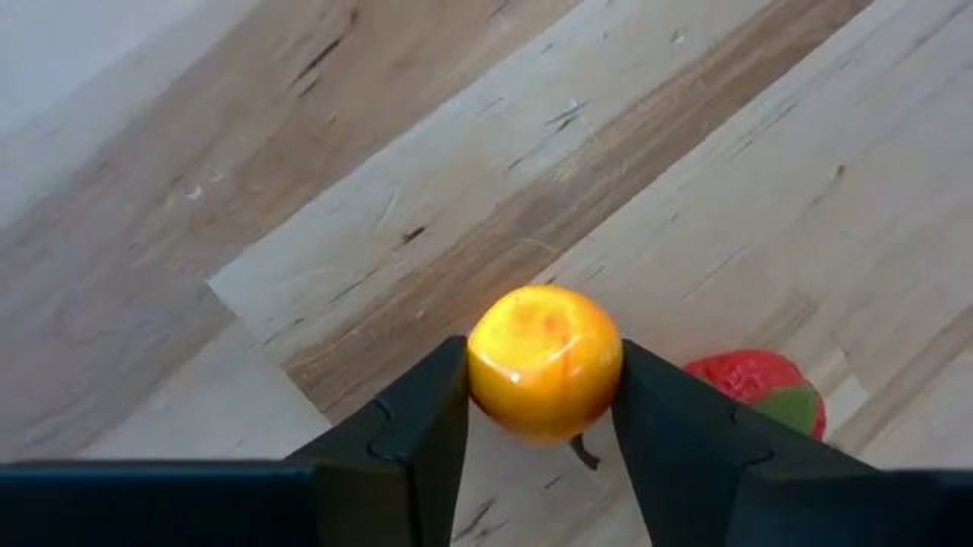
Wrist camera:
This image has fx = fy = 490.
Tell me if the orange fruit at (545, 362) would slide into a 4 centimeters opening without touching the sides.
yes
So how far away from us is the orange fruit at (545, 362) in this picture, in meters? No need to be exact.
0.09 meters
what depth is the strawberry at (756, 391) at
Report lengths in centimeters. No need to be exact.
11 centimeters
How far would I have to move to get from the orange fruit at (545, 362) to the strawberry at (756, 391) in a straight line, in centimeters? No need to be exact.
5 centimeters
